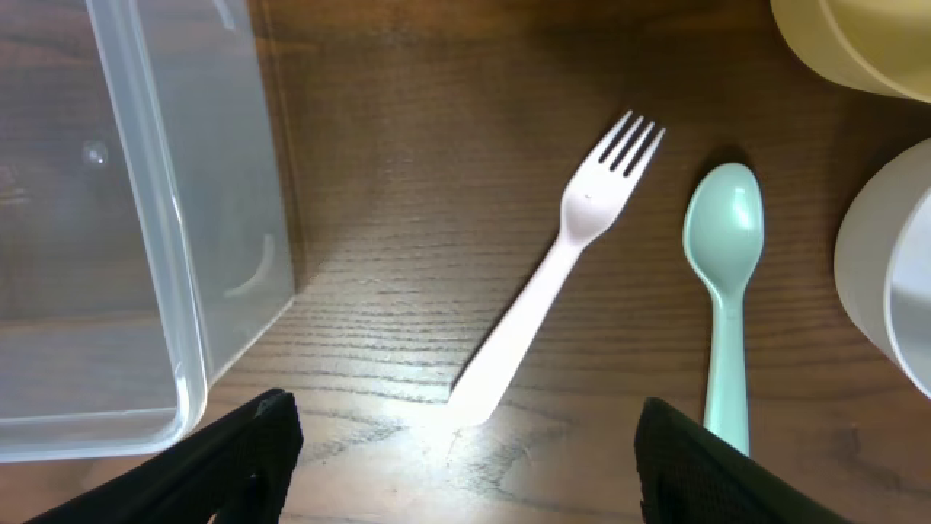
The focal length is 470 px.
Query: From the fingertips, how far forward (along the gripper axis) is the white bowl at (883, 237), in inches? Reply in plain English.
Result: About 3.4 inches, forward only.
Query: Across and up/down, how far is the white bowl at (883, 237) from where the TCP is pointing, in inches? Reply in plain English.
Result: Translate 6.0 inches to the right and 0.3 inches up.
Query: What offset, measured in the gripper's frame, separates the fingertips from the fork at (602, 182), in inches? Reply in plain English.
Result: It's 2.4 inches to the right, 0.7 inches up and 5.0 inches forward.
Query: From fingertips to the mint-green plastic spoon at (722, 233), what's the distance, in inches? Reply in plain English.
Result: 6.2 inches away.
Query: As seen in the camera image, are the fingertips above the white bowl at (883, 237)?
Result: No.
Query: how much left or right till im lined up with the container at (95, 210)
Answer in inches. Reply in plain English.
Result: It comes to 7.0 inches to the left.
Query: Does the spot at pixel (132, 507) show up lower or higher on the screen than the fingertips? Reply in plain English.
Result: The spot at pixel (132, 507) is lower in the picture.
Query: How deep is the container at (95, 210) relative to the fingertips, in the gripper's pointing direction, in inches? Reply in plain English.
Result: 5.6 inches.
